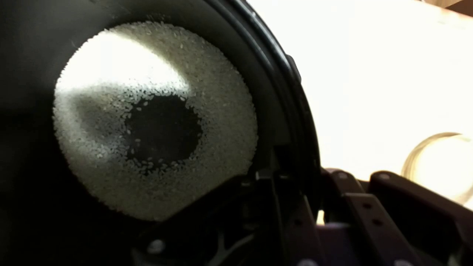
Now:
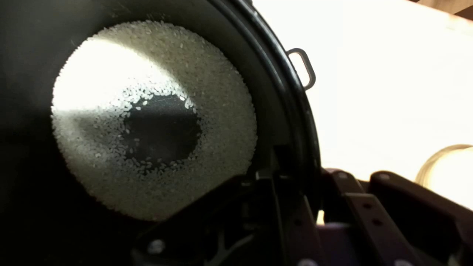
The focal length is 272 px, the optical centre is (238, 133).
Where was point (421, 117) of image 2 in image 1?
[411, 107]
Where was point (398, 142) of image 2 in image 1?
[389, 131]
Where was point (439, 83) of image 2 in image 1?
[428, 75]
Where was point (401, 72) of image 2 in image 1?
[393, 65]
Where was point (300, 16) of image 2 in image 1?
[298, 13]
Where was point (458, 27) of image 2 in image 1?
[448, 21]
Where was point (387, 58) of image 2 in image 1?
[379, 52]
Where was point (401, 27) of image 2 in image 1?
[394, 22]
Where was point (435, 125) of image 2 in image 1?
[423, 114]
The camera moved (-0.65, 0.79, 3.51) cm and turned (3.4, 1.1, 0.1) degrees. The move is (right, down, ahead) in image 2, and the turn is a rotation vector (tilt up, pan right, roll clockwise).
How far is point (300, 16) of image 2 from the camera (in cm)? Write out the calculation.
Match in image 1: (298, 13)
Lens distortion: small
Corrected for the turn = (298, 13) rotated by (-3.4, -1.1, -0.1) degrees = (291, 32)
Shift in y = 32 − 16 = 16 px
Pixels from centre = 32 − 133 = -101 px
Depth = (focal length × move down − pixels from centre × move ahead) ÷ shift = (272 × 0.79 − (-101) × 3.51) ÷ 16 = (214.88 − (-354.51)) ÷ 16 = 569.39 ÷ 16 = 35.6 cm
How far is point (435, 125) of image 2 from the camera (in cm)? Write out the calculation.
Match in image 1: (423, 114)
Lens distortion: small
Corrected for the turn = (423, 114) rotated by (-3.4, -1.1, -0.1) degrees = (415, 130)
Shift in x = 415 − 435 = -20 px
Pixels from centre = 415 − 238 = 177 px
Depth = (focal length × move right − pixels from centre × move ahead) ÷ shift = (272 × (-0.65) − 177 × 3.51) ÷ (-20) = (-176.8 − 621.27) ÷ (-20) = -798.07 ÷ (-20) = 39.9 cm
